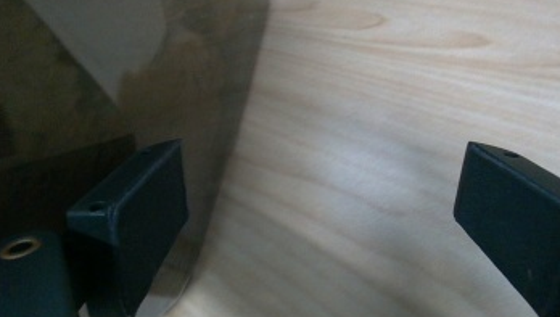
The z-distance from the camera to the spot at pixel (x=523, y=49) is 15.2 cm.
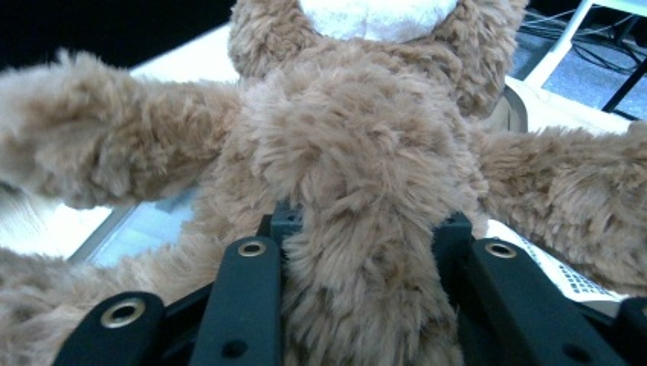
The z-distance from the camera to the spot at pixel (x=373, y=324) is 6.7 cm.
